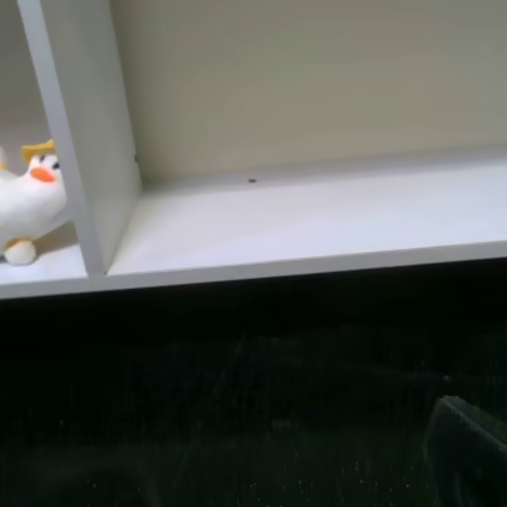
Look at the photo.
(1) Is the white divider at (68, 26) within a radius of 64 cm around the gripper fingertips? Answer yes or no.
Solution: yes
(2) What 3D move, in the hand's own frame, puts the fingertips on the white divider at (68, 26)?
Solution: left 9.0 cm / up 6.6 cm / forward 23.8 cm
